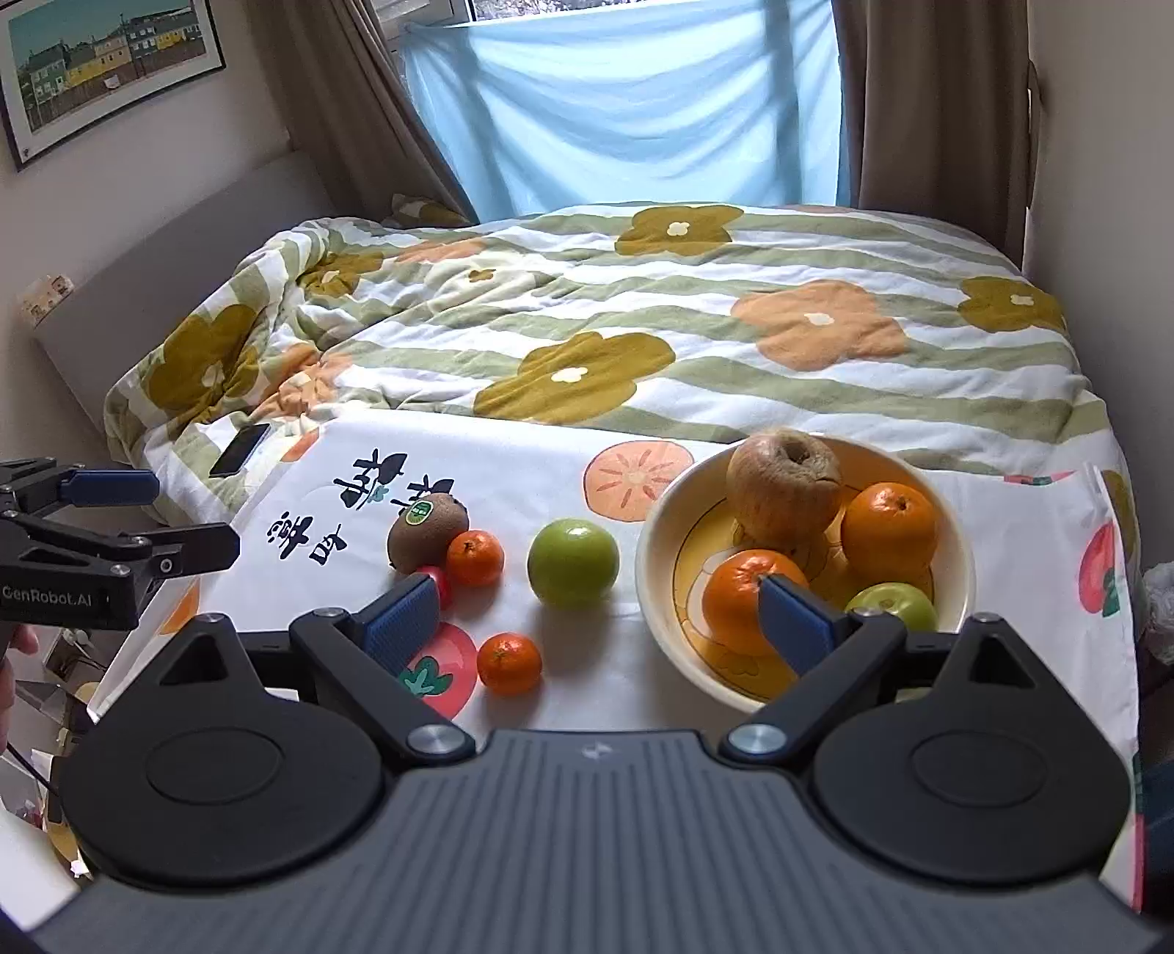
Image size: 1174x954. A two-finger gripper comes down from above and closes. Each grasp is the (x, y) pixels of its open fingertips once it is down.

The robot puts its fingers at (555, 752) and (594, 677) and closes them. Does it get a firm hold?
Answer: No

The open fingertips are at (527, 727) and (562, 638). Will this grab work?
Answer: No

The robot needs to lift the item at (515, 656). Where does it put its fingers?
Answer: [[474, 699], [555, 643]]

